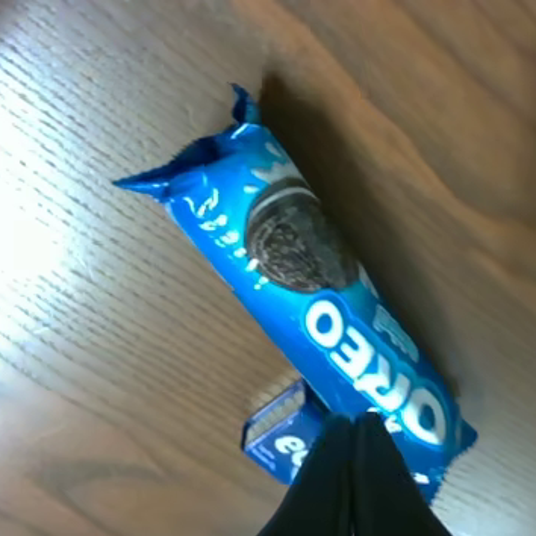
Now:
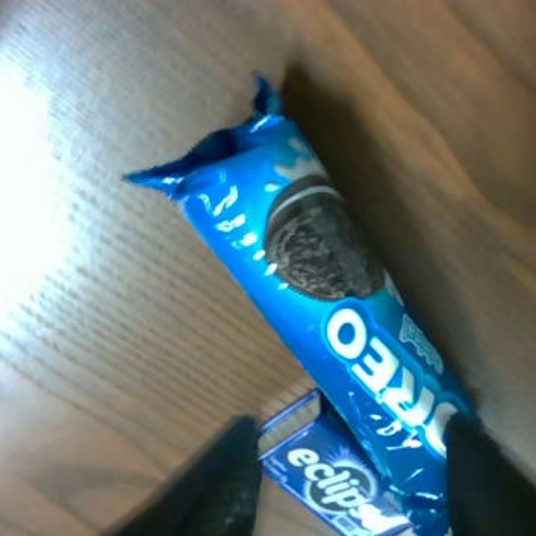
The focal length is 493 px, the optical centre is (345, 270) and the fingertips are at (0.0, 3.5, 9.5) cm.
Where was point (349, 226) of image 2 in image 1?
[323, 223]
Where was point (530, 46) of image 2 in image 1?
[488, 51]
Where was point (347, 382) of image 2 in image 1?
[326, 369]
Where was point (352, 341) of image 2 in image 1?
[329, 330]
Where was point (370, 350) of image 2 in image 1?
[346, 339]
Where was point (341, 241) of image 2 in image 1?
[316, 237]
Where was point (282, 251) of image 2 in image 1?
[262, 248]
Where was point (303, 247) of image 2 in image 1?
[281, 244]
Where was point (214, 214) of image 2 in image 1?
[198, 214]
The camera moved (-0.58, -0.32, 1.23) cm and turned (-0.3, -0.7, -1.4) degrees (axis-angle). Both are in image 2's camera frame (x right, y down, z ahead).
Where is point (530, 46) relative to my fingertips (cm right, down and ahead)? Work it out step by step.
Same point in image 1: (488, 51)
Lens distortion: small
With the camera's turn undone = (488, 51) rotated by (0.3, 0.7, 1.4) degrees = (500, 51)
Shift in x = 500 − 530 = -30 px
Pixels from centre = 500 − 345 = 155 px
Depth = (focal length × move right − pixels from centre × move ahead) / shift = (493 × (-0.58) − 155 × 1.23) / (-30) = (-285.94 − 190.65) / (-30) = -476.59 / (-30) = 15.9 cm
Right of the camera = (x − centre x) × depth / focal length = (530 − 345) × 15.9 / 493 = 6.0 cm
Down from the camera = (y − centre y) × depth / focal length = (46 − 270) × 15.9 / 493 = -7.2 cm
From the fingertips = (right, down, depth) − fingertips = (6.0, -7.2, 15.9) − (0.0, 3.5, 9.5) = (6.0, -10.7, 6.4) cm
Between the fingers? no
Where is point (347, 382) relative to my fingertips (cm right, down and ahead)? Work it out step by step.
Same point in image 1: (326, 369)
Lens distortion: small
With the camera's turn undone = (326, 369) rotated by (0.3, 0.7, 1.4) degrees = (330, 366)
Shift in x = 330 − 347 = -17 px
Pixels from centre = 330 − 345 = -15 px
Depth = (focal length × move right − pixels from centre × move ahead) / shift = (493 × (-0.58) − (-15) × 1.23) / (-17) = (-285.94 − (-18.45)) / (-17) = -267.49 / (-17) = 15.7 cm
Right of the camera = (x − centre x) × depth / focal length = (347 − 345) × 15.7 / 493 = 0.1 cm
Down from the camera = (y − centre y) × depth / focal length = (382 − 270) × 15.7 / 493 = 3.6 cm
From the fingertips = (right, down, depth) − fingertips = (0.1, 3.6, 15.7) − (0.0, 3.5, 9.5) = (0.1, 0.1, 6.2) cm
Between the fingers? no
